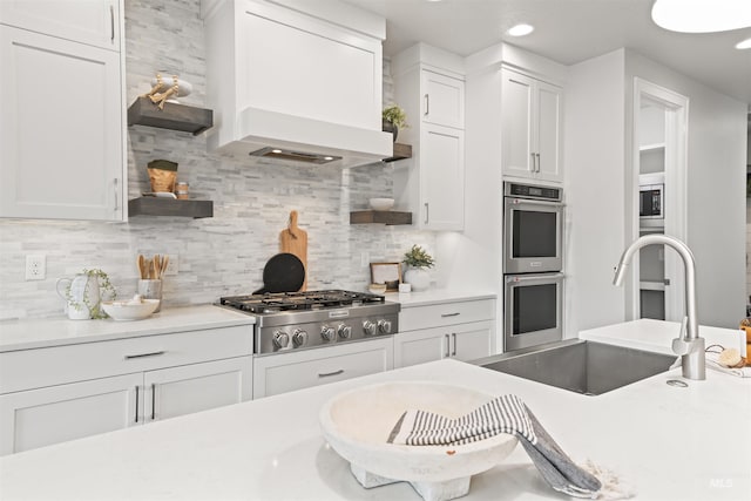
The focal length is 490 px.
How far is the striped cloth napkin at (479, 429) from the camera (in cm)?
73.1
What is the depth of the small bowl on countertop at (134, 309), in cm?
216.8
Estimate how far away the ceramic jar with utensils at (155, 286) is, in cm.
252.5
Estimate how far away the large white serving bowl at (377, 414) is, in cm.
74.5
